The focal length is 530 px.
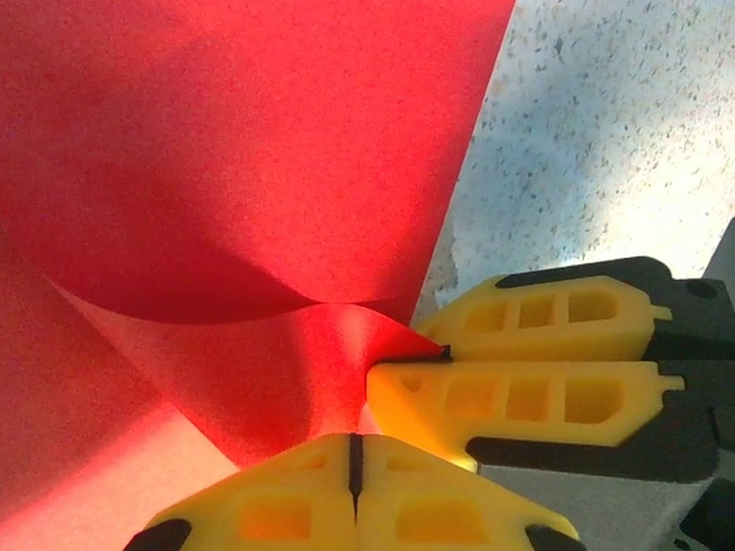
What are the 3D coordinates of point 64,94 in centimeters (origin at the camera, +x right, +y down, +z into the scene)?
(-4.1, -2.4, 6.9)

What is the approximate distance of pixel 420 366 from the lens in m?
0.121

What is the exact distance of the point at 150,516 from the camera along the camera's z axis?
10.4 centimetres

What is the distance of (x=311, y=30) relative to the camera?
0.090 meters

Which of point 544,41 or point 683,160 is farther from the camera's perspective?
point 683,160

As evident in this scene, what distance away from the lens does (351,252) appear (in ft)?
0.377

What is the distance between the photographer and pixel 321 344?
4.59 inches

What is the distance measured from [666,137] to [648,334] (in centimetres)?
14.0

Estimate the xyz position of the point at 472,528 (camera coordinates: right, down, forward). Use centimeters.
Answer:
(1.3, 3.2, 6.7)

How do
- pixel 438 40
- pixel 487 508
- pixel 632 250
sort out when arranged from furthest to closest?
pixel 632 250 > pixel 438 40 > pixel 487 508

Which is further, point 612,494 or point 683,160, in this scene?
point 683,160

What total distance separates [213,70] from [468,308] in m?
0.082

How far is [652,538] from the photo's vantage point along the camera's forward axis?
93 mm

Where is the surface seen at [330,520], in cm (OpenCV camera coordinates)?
(-0.4, 2.9, 6.4)

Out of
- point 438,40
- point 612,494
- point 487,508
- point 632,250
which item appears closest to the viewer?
point 487,508

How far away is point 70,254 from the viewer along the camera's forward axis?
76 mm

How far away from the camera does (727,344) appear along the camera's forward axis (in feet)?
0.345

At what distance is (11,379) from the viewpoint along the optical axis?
0.077 meters

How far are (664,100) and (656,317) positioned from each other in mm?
128

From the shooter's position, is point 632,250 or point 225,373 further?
point 632,250

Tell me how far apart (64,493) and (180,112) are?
67mm

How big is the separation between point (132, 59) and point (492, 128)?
0.090 m
